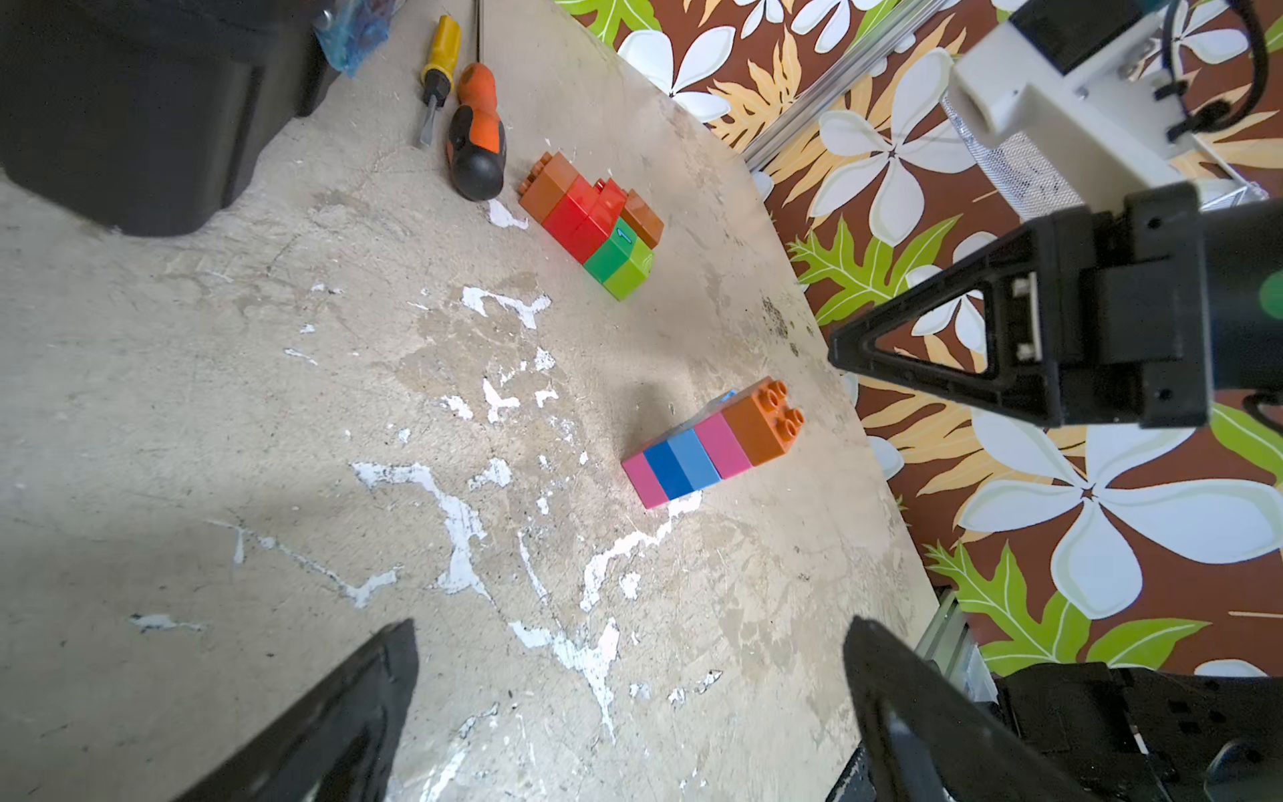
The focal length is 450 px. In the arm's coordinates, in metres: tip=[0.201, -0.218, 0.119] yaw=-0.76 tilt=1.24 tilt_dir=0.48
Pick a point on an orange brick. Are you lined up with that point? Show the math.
Orange brick: pixel (764, 422)
Spot straight below the gripper: (423, 689)
Gap right in the image ≈ 0.097 m
Gap up in the image ≈ 0.102 m
Image right, in the arm's axes = (cos(yaw), sin(yaw)) = (cos(-0.76), sin(-0.76)) = (0.725, -0.689)
Image up, in the arm's axes = (-sin(yaw), cos(yaw)) = (0.689, 0.725)
Move = gap right × image right + gap up × image up = 0.097 × (0.725, -0.689) + 0.102 × (0.689, 0.725) = (0.141, 0.007) m
New position = tip + move = (0.201, -0.218) + (0.141, 0.007) = (0.342, -0.211) m
Length of the move = √(0.141² + 0.007²) = 0.141 m
Lined up (within 0.02 m)? 0.141 ≥ 0.02, so no
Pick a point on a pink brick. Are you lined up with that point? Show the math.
Pink brick: pixel (715, 432)
Spot straight below the gripper: (423, 689)
Gap right in the image ≈ 0.093 m
Gap up in the image ≈ 0.107 m
Image right, in the arm's axes = (cos(yaw), sin(yaw)) = (cos(-0.76), sin(-0.76)) = (0.725, -0.689)
Image up, in the arm's axes = (-sin(yaw), cos(yaw)) = (0.689, 0.725)
Move = gap right × image right + gap up × image up = 0.093 × (0.725, -0.689) + 0.107 × (0.689, 0.725) = (0.141, 0.013) m
New position = tip + move = (0.201, -0.218) + (0.141, 0.013) = (0.342, -0.205) m
Length of the move = √(0.141² + 0.013²) = 0.142 m
Lined up (within 0.02 m)? 0.142 ≥ 0.02, so no
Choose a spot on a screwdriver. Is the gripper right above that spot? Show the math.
Screwdriver: pixel (443, 57)
Spot straight below the gripper: (423, 689)
Gap right in the image ≈ -0.086 m, after correcting for the viewing angle (in raw pixels, the point is right of the landing spot)
Gap up in the image ≈ 0.314 m
Image right, in the arm's axes = (cos(yaw), sin(yaw)) = (cos(-0.76), sin(-0.76)) = (0.725, -0.689)
Image up, in the arm's axes = (-sin(yaw), cos(yaw)) = (0.689, 0.725)
Move = gap right × image right + gap up × image up = -0.086 × (0.725, -0.689) + 0.314 × (0.689, 0.725) = (0.154, 0.287) m
New position = tip + move = (0.201, -0.218) + (0.154, 0.287) = (0.355, 0.069) m
Length of the move = √(0.154² + 0.287²) = 0.326 m
Lined up (within 0.02 m)? 0.326 ≥ 0.02, so no
